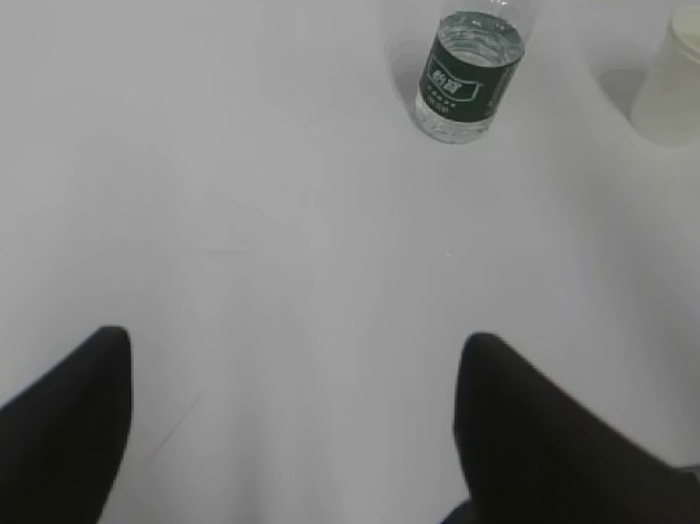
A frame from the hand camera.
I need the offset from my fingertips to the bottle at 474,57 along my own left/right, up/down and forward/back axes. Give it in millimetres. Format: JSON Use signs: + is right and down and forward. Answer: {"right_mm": 112, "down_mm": -10, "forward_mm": 310}
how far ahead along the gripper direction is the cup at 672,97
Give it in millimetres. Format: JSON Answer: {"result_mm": 350}
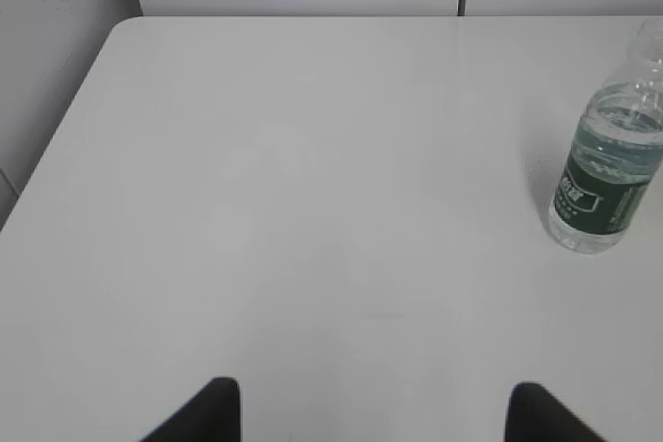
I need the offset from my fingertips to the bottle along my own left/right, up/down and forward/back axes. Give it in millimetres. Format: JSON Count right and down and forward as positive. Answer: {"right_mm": 155, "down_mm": -4, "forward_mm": 276}
